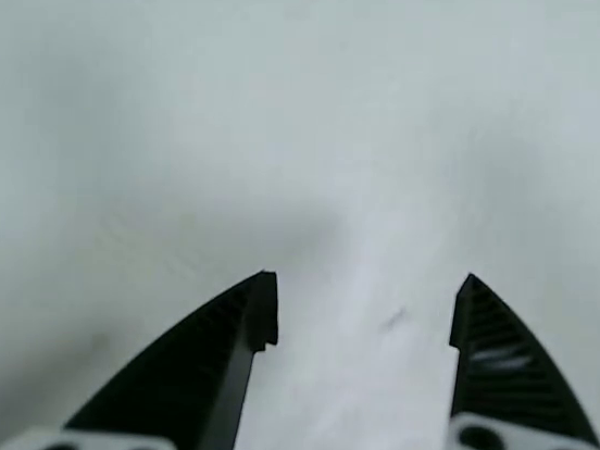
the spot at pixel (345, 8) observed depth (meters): 0.244
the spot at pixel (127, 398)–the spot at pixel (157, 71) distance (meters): 0.169
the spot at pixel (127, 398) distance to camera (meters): 0.087
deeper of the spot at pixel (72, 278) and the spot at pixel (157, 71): spot at pixel (157, 71)
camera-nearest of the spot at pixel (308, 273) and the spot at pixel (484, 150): spot at pixel (308, 273)
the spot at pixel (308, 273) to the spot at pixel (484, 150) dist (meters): 0.097
